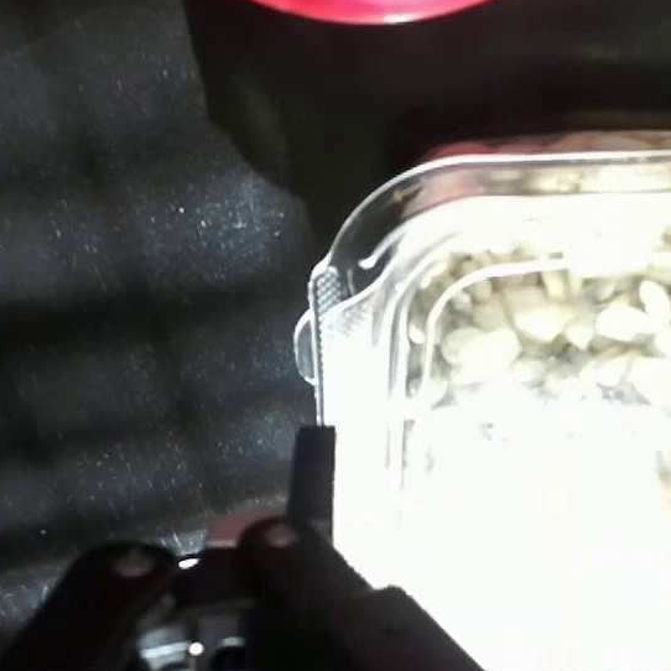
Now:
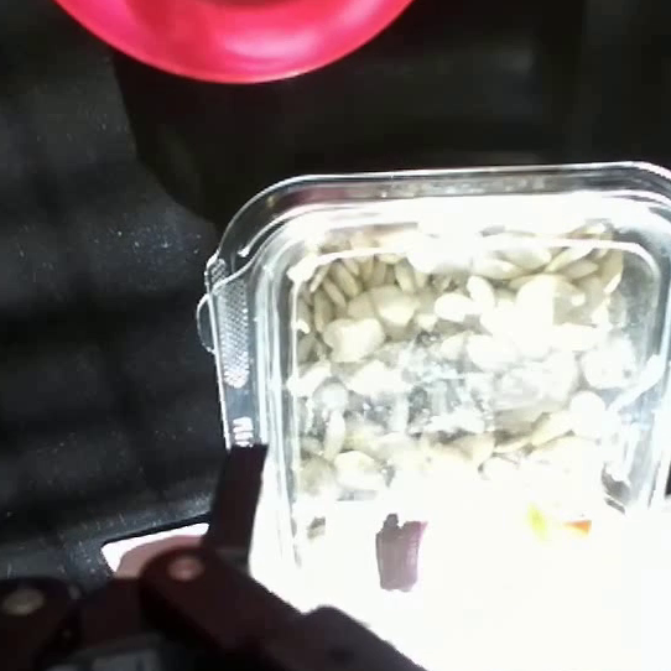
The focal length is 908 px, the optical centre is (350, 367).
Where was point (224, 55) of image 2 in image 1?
out of view
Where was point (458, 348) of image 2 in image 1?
[620, 373]
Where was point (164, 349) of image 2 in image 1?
[232, 350]
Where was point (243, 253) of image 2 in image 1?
[366, 264]
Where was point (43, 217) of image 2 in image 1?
[86, 188]
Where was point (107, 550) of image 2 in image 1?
hidden
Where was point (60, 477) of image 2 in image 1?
[103, 492]
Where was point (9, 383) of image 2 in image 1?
[43, 386]
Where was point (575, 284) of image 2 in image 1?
out of view
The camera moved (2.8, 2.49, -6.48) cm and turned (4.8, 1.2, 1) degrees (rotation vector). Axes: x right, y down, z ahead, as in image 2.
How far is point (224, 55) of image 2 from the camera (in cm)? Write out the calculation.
In image 1: out of view, so can't triangulate
Depth by eye ≈ 24.5 cm
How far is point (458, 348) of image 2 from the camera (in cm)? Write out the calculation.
In image 1: (620, 373)
Lens distortion: small
Corrected for the turn = (620, 373) rotated by (-4.8, -1.2, -1) degrees = (601, 444)
Parallax in x = 601 - 458 = 143 px
Pixels from centre = 601 - 350 = 251 px
Depth = (focal length × move right - pixels from centre × move ahead) / parallax = (908 × 2.8 - 251 × (-6.48)) / 143 = (2542.4 - (-1626.48)) / 143 = 4168.88 / 143 = 29.2 cm
